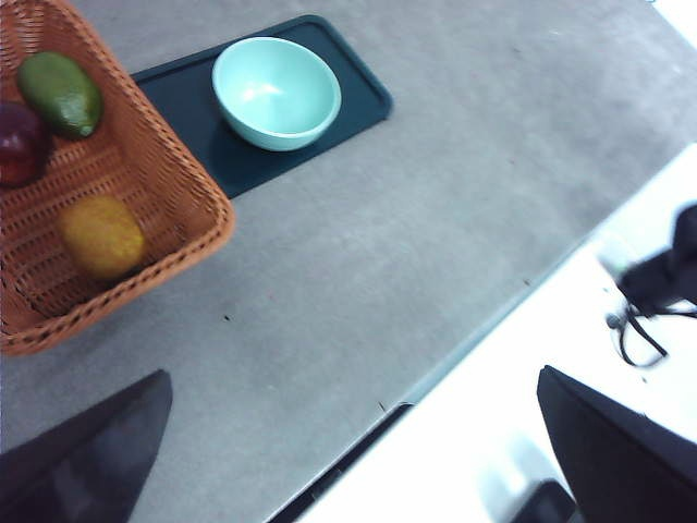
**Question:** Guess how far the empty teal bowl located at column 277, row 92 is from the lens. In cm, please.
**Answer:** 53.4 cm

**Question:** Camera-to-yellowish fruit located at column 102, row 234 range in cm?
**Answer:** 37.2 cm

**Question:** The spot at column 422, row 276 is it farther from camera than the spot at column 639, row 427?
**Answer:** Yes

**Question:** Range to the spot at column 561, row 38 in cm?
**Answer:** 75.2 cm

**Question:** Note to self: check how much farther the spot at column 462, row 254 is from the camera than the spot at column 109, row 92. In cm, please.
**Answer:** 10.2 cm

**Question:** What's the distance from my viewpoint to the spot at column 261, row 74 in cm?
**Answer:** 52.1 cm

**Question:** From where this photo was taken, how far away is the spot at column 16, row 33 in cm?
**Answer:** 43.6 cm

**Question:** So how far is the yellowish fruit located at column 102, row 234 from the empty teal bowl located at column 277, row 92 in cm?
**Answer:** 25.2 cm

